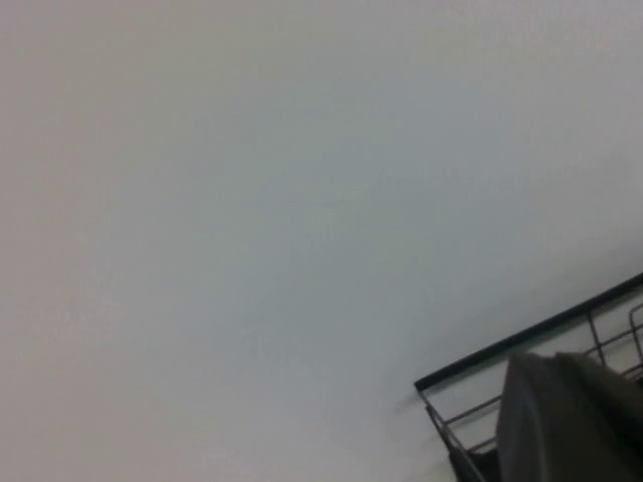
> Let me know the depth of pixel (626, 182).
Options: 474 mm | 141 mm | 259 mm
474 mm
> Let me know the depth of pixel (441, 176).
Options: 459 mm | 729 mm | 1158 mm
459 mm
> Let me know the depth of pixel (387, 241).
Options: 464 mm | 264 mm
464 mm
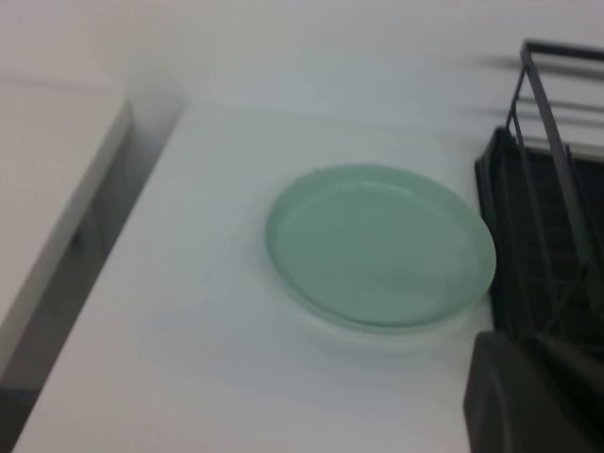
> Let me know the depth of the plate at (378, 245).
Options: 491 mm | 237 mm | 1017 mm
491 mm
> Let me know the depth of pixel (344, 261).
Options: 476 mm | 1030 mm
476 mm
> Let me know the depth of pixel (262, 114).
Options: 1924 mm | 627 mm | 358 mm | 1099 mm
627 mm
